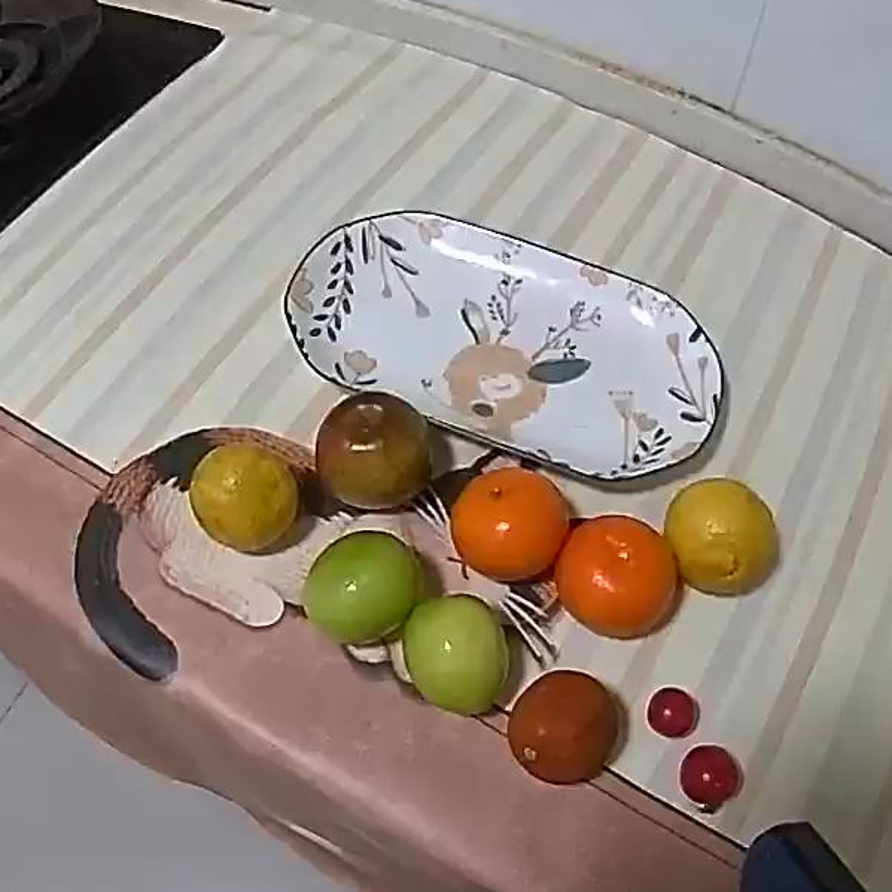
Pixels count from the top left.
* **estimated width of the yellow-green fruit at (244, 495):** 6.0cm
* **line length the yellow-green fruit at (244, 495) to the brown fruit at (566, 717):** 19.9cm
* **the yellow-green fruit at (244, 495)-the floral plate closer to camera:** The yellow-green fruit
